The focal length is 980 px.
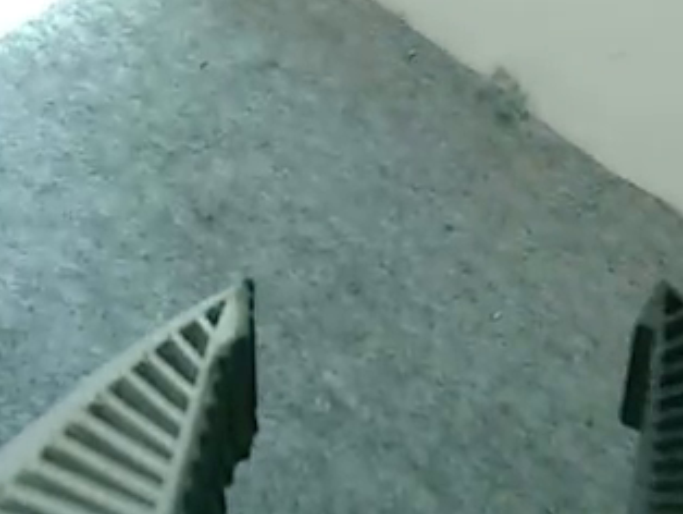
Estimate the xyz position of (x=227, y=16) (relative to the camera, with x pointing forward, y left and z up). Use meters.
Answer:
(0.490, 0.058, 0.122)

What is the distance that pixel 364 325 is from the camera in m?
0.354

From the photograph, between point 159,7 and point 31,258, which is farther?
point 159,7

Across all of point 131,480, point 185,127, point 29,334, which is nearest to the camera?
point 131,480

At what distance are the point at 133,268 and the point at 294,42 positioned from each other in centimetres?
20.1

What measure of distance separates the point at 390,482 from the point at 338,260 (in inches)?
3.90

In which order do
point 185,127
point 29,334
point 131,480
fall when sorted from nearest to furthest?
1. point 131,480
2. point 29,334
3. point 185,127

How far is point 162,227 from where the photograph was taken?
356 millimetres

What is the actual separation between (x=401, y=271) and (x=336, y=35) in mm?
182

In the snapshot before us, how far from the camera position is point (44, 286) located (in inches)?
12.39

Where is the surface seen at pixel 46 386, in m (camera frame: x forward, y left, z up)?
(0.287, 0.084, -0.036)

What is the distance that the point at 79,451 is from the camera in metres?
0.098

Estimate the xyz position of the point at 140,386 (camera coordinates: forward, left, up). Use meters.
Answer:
(0.108, 0.022, -0.014)

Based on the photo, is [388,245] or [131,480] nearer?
[131,480]

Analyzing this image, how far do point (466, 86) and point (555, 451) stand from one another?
24.3 cm

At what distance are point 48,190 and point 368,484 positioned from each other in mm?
152

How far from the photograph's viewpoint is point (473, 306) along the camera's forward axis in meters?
0.385

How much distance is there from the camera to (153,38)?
450 millimetres

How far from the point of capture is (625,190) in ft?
1.640

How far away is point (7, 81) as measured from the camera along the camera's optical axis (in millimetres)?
388

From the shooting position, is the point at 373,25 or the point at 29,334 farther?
the point at 373,25

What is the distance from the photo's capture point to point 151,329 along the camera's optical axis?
316 millimetres

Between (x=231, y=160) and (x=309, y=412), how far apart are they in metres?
0.128
